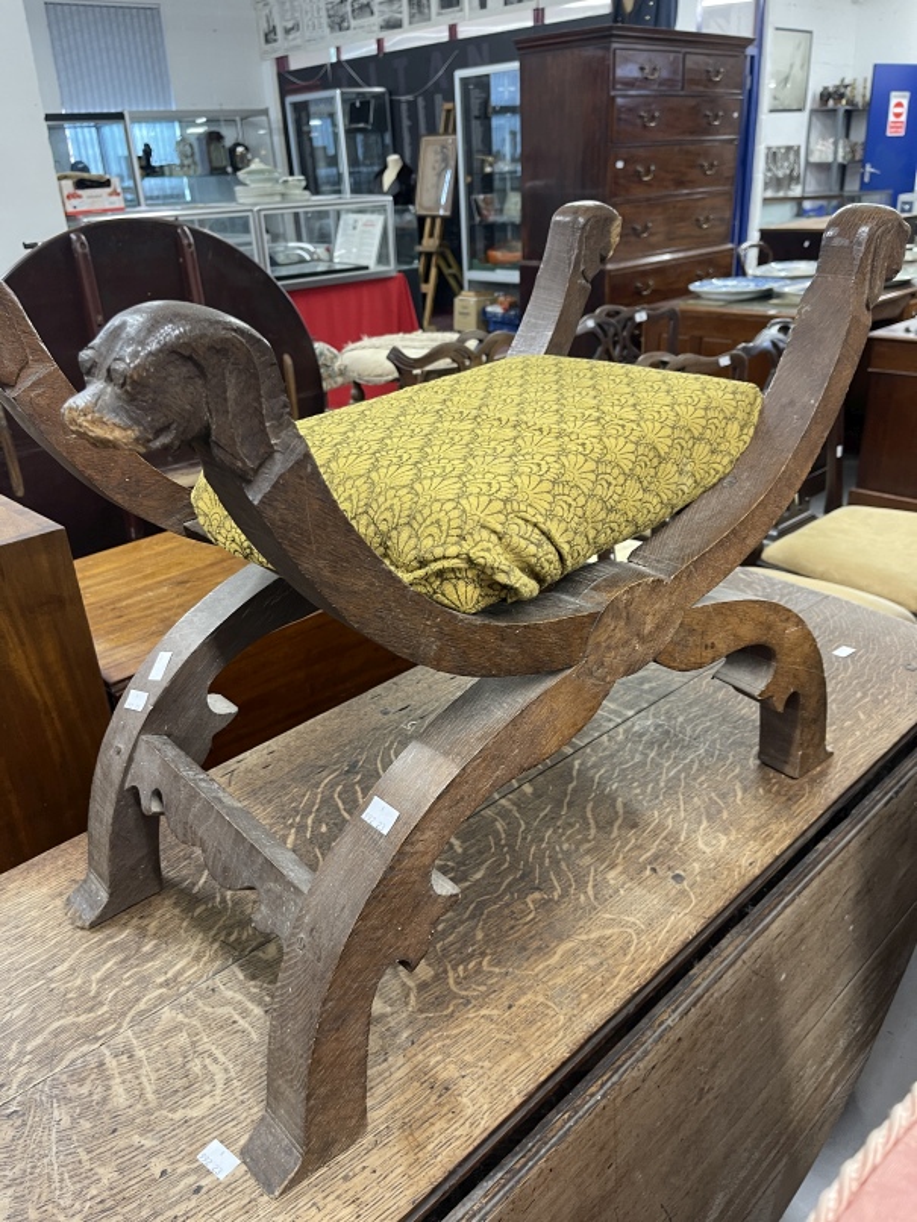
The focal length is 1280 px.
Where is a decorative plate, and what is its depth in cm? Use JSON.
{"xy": [732, 288], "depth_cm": 372.3}
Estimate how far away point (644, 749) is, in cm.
179.4
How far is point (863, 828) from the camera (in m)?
1.694
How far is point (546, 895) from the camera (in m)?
1.588
